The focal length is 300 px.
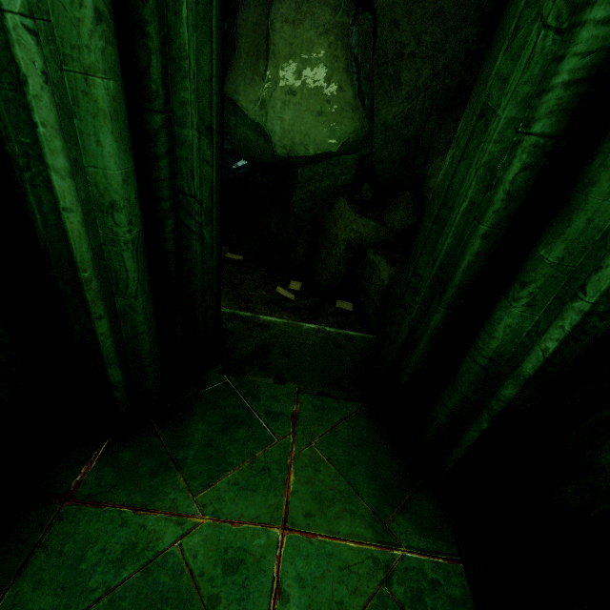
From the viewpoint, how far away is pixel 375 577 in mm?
1422

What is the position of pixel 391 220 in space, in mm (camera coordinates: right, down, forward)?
(2226, -2177, 7871)

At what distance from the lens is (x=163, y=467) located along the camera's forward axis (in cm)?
166

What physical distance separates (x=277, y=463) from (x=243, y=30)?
8778 millimetres

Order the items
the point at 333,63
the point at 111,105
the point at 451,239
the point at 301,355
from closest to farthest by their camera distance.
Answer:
the point at 111,105 → the point at 451,239 → the point at 301,355 → the point at 333,63

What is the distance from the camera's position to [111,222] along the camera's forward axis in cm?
116

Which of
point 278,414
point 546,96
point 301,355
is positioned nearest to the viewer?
point 546,96

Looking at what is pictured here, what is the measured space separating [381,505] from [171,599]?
1.07 meters

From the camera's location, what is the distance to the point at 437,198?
158cm

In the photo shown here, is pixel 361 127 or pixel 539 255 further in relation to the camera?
pixel 361 127

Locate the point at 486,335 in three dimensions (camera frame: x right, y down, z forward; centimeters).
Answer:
(83, 14, 140)

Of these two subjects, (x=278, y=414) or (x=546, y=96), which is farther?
(x=278, y=414)

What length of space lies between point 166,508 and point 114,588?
316 mm

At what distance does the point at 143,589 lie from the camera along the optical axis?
125cm

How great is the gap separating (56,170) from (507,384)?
186cm

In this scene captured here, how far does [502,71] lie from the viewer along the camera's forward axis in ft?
4.06

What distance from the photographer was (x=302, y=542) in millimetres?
1483

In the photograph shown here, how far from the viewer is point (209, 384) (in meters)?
2.14

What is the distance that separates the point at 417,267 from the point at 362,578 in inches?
61.6

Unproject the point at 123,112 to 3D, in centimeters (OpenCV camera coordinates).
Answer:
(-62, -66, 104)

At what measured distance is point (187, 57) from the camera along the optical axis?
123cm

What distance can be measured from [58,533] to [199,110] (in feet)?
6.51

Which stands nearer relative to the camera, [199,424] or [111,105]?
[111,105]
